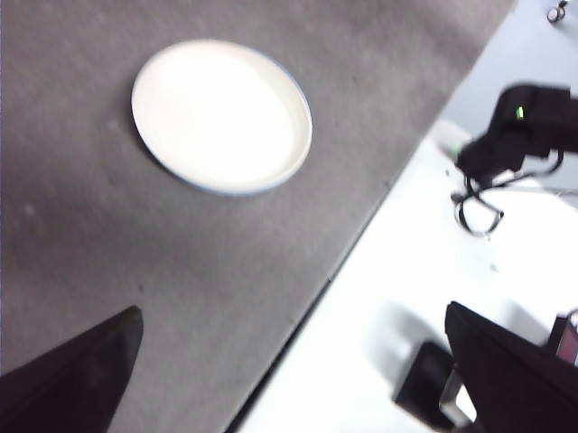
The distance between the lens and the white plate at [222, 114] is 498mm.
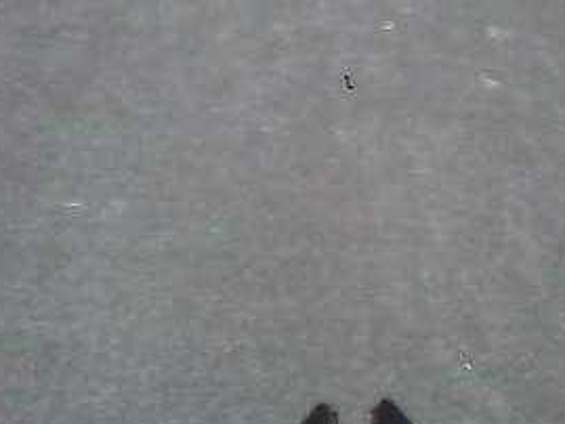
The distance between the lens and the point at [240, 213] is 384mm.
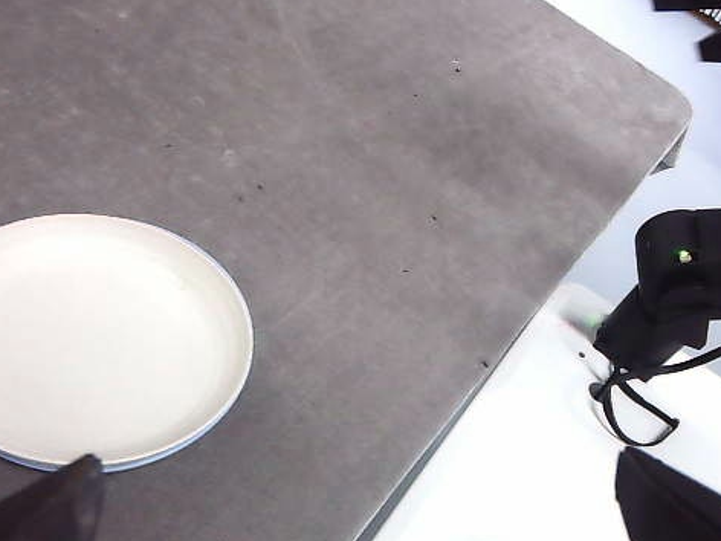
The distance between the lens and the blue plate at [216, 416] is 449mm.
